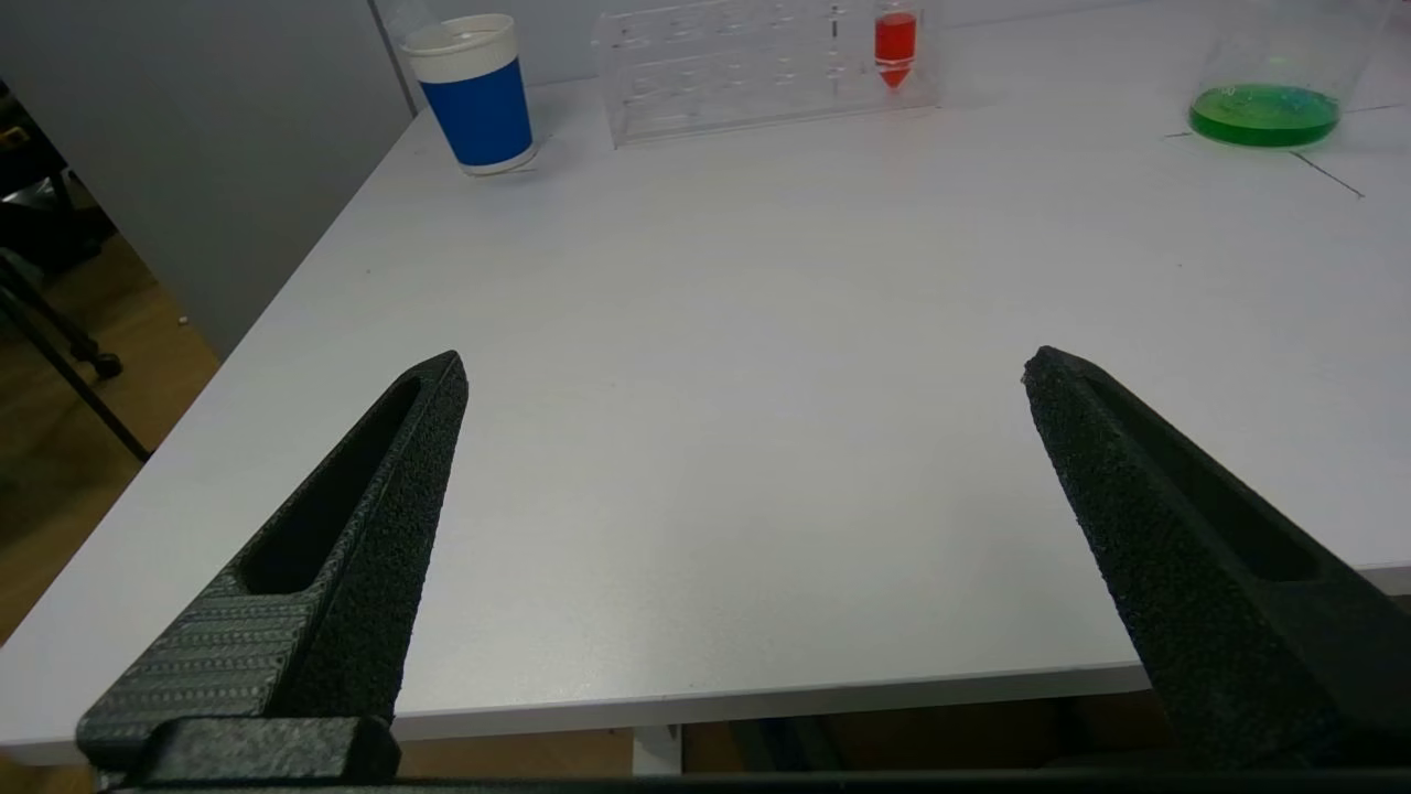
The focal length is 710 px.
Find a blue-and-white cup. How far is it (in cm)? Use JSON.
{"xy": [475, 94], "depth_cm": 49.4}
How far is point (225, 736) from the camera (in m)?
0.060
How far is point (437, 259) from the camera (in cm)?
44.9
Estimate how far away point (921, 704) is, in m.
0.220
